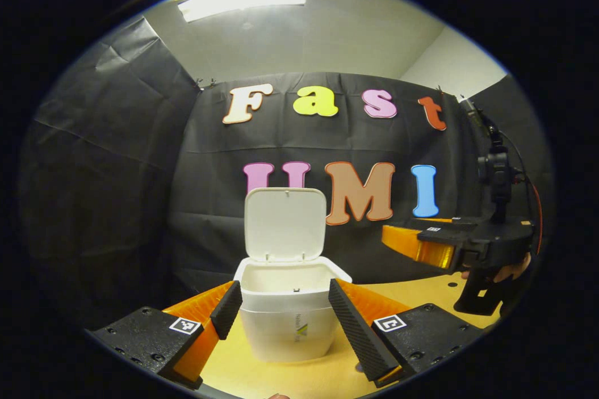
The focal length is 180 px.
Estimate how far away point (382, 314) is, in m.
0.070
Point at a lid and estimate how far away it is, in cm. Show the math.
Location: (285, 210)
Edge pixels: (244, 224), (325, 224)
Apparent size = 325 - 244 = 81 px
Actual size ≈ 19.2 cm
Distance from the camera = focal length × actual size / apparent size = 180 × 19.2 / 81 = 42.7 cm
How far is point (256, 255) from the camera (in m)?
0.411
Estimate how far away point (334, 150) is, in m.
0.770
